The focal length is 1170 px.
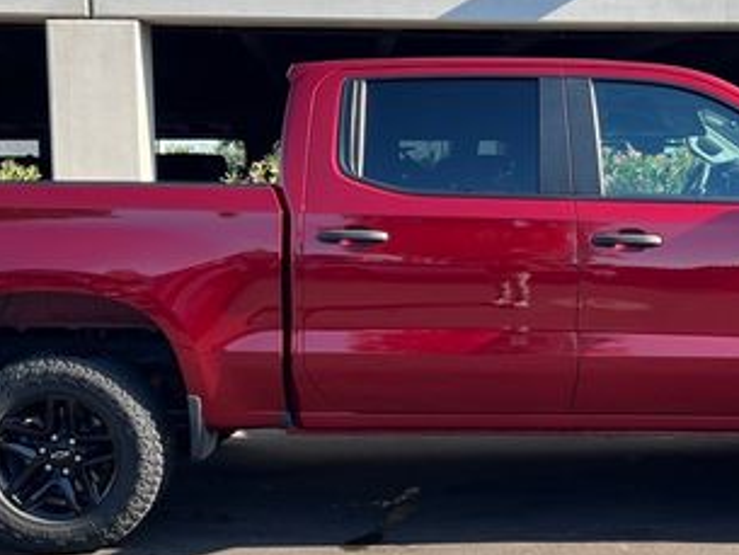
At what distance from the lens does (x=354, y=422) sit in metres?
4.91

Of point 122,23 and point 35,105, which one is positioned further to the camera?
point 35,105

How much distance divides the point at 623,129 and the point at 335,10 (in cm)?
537

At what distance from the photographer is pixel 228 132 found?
32860mm

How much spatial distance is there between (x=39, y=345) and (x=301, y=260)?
51.1 inches

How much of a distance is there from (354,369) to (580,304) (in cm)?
95

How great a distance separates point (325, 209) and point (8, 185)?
4.18 feet

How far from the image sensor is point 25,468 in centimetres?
501

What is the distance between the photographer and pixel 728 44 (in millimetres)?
14193

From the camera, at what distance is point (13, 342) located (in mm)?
5296

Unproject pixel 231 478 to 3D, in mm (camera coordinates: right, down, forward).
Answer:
(-716, 1056, 6249)

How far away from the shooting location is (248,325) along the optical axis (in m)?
4.81

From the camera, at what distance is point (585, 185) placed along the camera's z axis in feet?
15.5

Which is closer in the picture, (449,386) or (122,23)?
(449,386)

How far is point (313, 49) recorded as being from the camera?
54.0ft

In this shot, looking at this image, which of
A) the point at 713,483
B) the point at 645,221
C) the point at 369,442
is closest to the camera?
the point at 645,221

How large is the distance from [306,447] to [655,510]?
2282mm

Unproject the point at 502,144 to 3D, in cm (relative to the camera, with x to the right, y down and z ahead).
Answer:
(56, -56, 484)

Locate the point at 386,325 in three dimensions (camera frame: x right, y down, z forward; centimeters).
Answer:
(7, 20, 474)

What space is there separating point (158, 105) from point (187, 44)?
28.7 ft

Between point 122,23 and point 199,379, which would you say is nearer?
point 199,379

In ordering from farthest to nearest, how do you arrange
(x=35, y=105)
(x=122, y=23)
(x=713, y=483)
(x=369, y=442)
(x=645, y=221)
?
(x=35, y=105) → (x=122, y=23) → (x=369, y=442) → (x=713, y=483) → (x=645, y=221)

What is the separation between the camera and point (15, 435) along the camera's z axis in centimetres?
502
